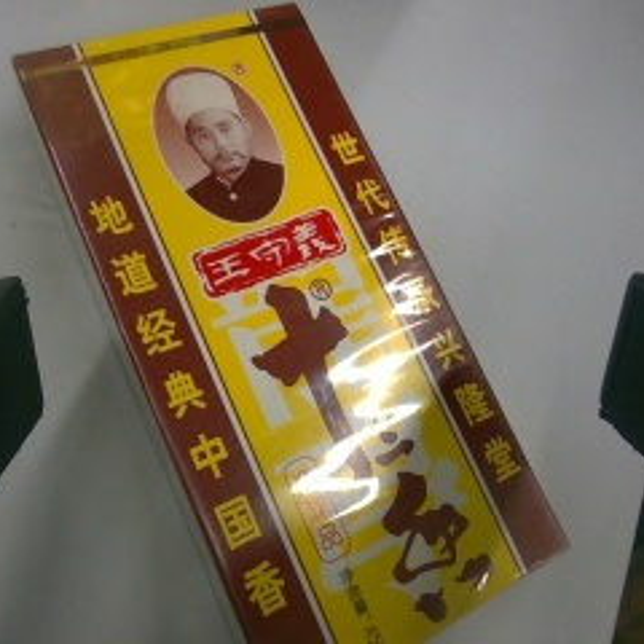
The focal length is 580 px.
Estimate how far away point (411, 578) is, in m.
0.095
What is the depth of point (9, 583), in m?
0.101
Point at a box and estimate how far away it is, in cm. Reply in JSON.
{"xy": [368, 505], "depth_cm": 9.6}
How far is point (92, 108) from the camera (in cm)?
10.4
